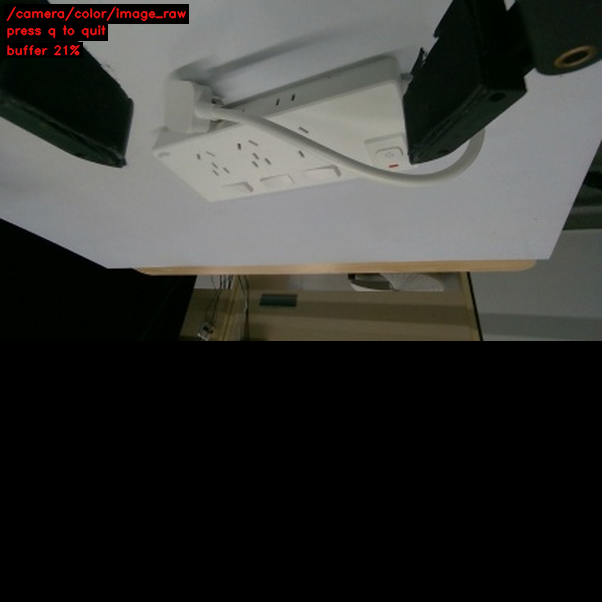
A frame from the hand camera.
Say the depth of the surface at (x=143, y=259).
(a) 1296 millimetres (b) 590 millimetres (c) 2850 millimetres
(b) 590 millimetres
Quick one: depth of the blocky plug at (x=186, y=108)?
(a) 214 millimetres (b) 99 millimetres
(a) 214 millimetres
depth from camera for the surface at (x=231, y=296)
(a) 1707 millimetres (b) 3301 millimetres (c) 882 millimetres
(a) 1707 millimetres
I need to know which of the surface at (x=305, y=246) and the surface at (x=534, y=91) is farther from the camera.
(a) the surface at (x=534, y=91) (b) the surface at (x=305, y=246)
(b) the surface at (x=305, y=246)
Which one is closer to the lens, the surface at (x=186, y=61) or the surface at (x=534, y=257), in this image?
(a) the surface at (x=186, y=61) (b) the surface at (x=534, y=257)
(a) the surface at (x=186, y=61)
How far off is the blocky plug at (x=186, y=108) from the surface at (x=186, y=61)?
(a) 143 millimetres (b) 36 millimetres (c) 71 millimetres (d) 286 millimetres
(b) 36 millimetres
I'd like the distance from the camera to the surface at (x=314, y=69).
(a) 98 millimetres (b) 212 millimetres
(b) 212 millimetres
